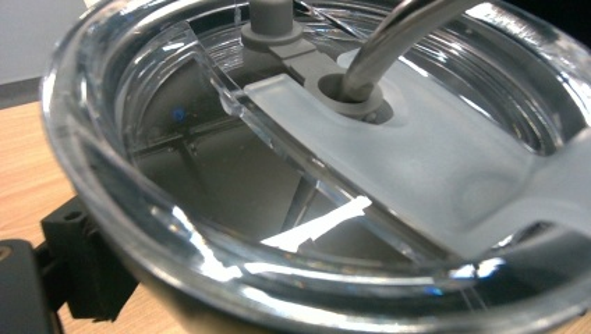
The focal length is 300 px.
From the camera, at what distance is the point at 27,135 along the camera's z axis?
347 mm

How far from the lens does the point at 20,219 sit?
270 millimetres

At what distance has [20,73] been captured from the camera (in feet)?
4.556

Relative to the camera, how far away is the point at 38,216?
0.273m

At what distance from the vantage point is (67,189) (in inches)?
11.58

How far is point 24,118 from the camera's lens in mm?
366

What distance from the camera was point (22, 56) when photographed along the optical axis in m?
1.349

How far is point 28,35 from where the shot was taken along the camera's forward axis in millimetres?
1312
